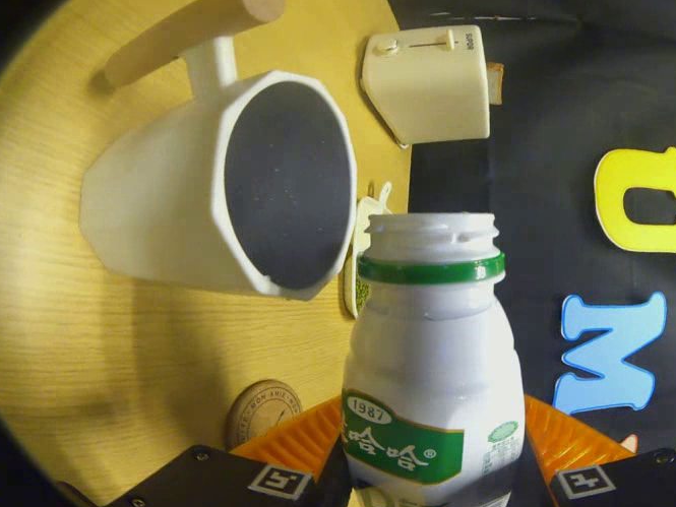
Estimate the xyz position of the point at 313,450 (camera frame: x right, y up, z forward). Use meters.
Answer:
(-0.014, -0.073, 0.093)

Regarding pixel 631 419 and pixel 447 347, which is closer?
pixel 447 347

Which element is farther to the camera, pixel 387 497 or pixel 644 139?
pixel 644 139

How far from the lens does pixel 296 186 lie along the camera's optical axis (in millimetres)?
128

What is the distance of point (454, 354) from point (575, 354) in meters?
0.727

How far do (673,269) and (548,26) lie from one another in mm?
923

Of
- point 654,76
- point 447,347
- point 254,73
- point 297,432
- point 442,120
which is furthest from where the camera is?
point 654,76

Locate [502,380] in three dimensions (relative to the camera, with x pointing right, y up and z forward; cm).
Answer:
(4.1, -3.9, 7.4)

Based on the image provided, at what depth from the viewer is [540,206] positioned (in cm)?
63.3

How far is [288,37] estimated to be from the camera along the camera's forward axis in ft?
0.784

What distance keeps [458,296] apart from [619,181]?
815 mm

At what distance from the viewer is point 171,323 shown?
6.07 inches

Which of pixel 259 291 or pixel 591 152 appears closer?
pixel 259 291

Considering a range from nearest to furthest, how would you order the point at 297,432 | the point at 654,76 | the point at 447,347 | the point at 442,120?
the point at 447,347 < the point at 297,432 < the point at 442,120 < the point at 654,76

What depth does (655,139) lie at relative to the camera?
0.519 meters

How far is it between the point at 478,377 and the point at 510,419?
2.2 centimetres

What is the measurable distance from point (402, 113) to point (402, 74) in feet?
0.275

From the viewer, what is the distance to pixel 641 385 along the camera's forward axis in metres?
0.481

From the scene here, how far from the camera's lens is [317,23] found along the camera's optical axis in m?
0.281

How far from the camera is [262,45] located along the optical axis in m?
0.210

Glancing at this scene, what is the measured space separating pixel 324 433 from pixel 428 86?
1.327 ft

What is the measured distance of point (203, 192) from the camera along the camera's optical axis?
6.6 centimetres

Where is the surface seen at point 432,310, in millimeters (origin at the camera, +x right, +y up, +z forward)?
(22, -15, 75)
